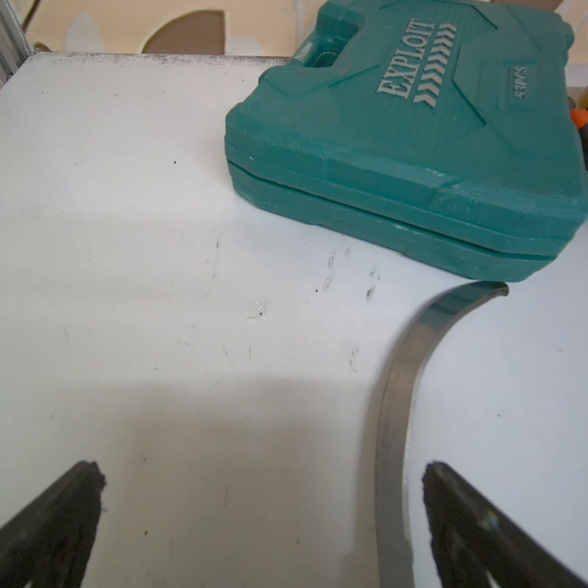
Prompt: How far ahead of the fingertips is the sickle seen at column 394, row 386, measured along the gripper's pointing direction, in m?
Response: 0.061 metres forward.

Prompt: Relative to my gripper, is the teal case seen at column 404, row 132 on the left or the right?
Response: Looks like right.

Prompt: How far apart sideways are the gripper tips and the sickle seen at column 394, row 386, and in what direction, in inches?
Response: 2.5 inches to the right, roughly.

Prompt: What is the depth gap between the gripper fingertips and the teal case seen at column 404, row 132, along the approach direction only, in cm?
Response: Something like 13.1 centimetres.

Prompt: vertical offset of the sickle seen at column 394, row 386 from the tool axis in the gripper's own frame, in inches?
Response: Go 0.9 inches down.

